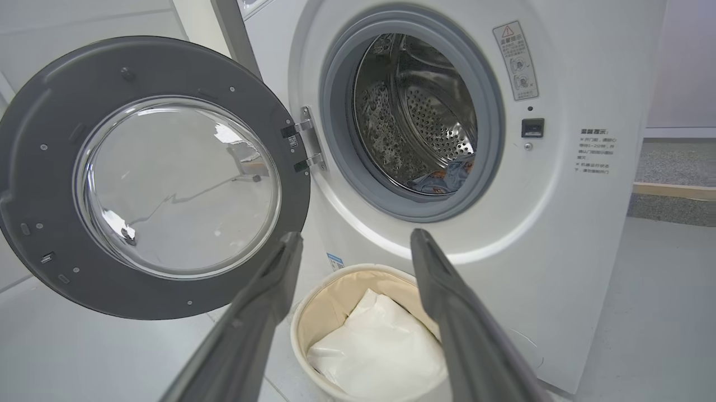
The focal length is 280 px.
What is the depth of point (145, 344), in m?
0.839
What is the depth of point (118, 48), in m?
0.363
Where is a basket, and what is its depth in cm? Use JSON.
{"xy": [313, 318], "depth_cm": 56.4}
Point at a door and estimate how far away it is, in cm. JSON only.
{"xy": [51, 123], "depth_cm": 33.5}
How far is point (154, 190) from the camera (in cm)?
42.6
